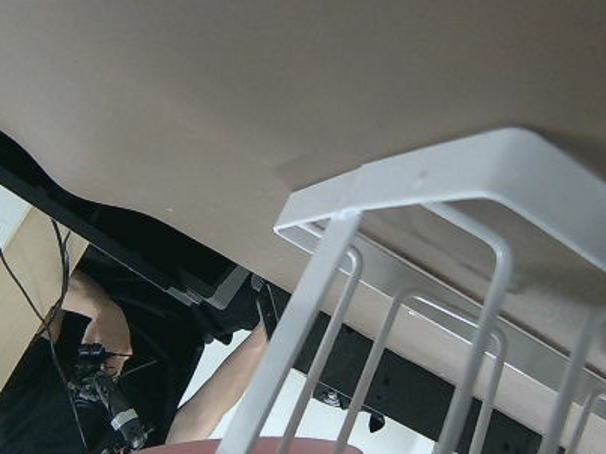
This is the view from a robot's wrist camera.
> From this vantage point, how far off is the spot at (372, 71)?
12.9 centimetres.
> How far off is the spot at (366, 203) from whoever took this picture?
16.1 centimetres.
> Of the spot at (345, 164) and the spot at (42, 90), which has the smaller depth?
The spot at (345, 164).
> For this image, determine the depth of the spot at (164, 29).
15.9 centimetres.
